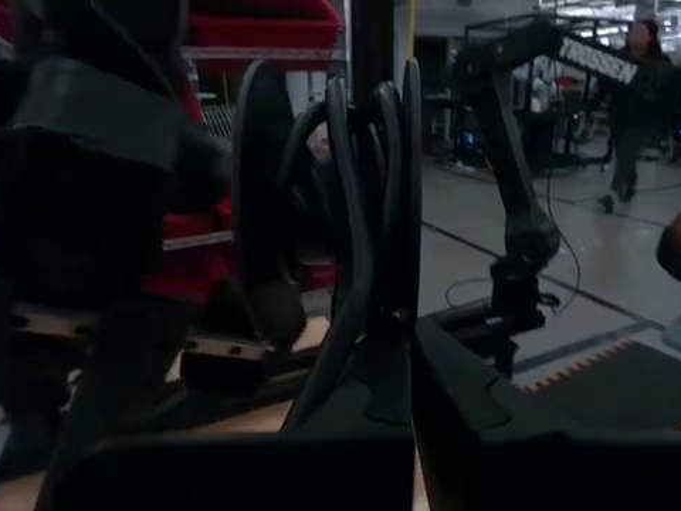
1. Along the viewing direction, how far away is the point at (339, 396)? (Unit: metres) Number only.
0.067
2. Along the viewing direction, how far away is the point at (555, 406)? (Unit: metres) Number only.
1.557
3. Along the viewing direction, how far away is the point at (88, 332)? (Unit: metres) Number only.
0.176
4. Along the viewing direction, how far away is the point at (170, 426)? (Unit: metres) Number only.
0.491
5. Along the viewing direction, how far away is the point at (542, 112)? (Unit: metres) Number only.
4.579
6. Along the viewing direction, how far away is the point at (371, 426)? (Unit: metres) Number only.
0.059
